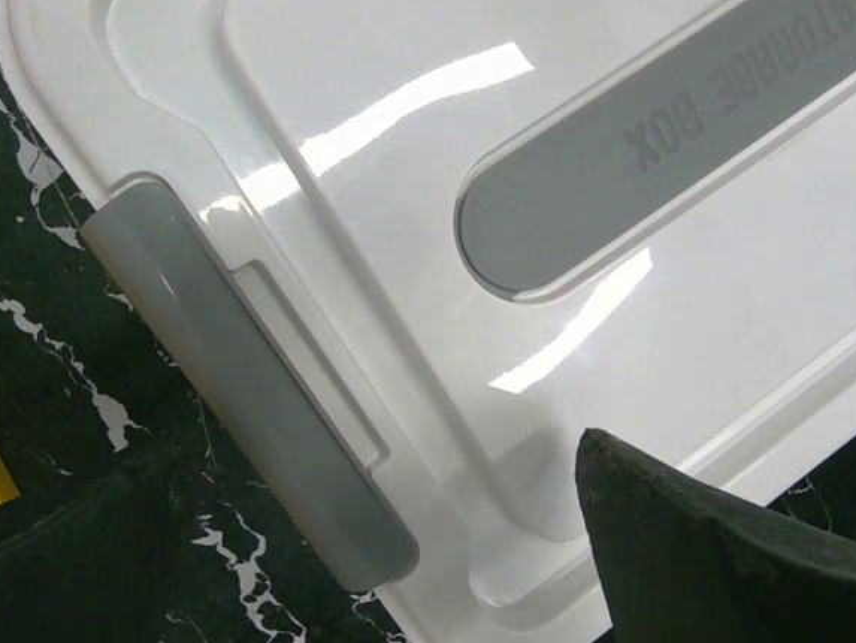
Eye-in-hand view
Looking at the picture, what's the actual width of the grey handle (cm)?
1.8 cm
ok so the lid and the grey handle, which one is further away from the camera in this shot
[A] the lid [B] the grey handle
[A] the lid
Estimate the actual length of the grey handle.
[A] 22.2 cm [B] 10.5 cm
[B] 10.5 cm
